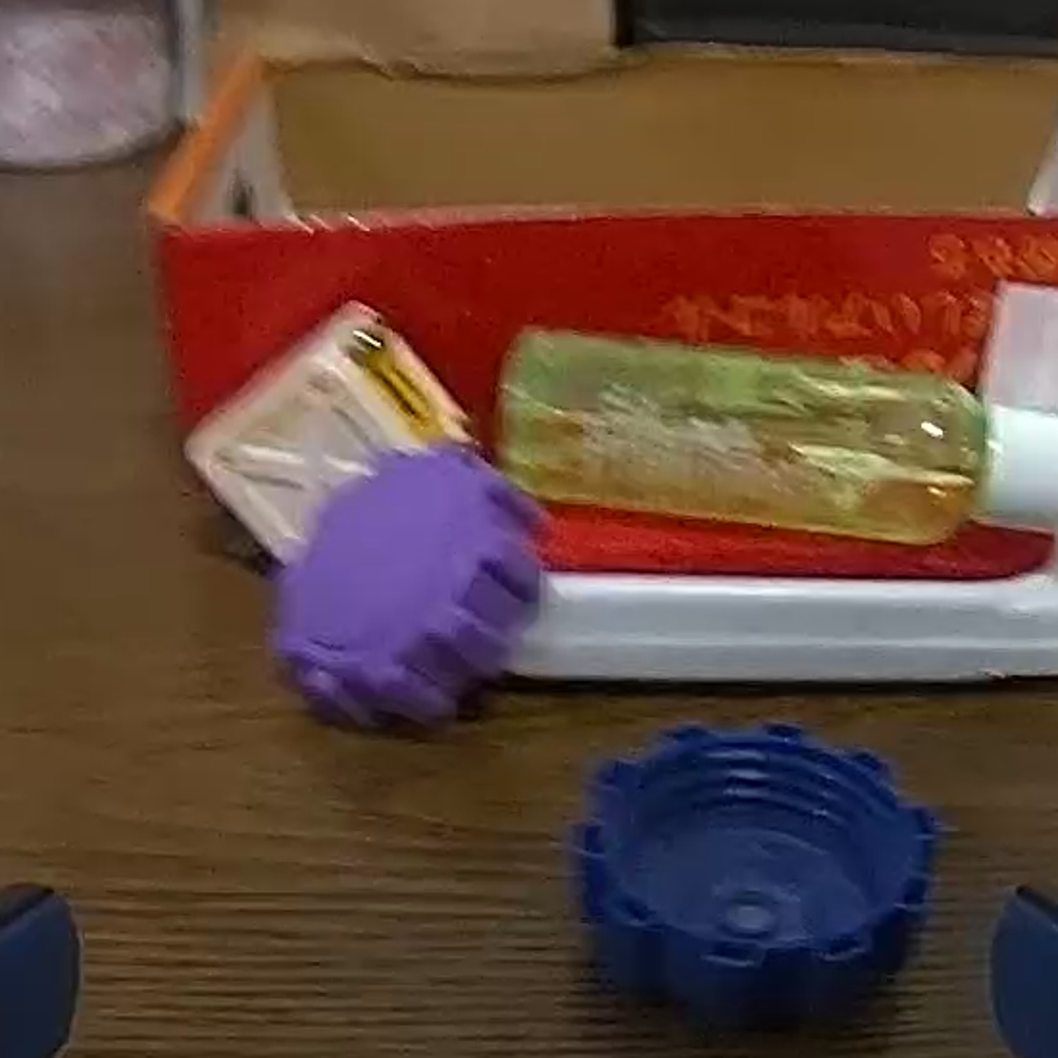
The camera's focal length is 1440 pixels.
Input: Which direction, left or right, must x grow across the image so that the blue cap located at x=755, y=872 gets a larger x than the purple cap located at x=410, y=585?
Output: Right
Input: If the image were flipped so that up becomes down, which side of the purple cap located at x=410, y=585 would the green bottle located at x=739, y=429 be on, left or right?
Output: Right
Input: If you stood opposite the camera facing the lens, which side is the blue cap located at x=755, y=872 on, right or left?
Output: Left
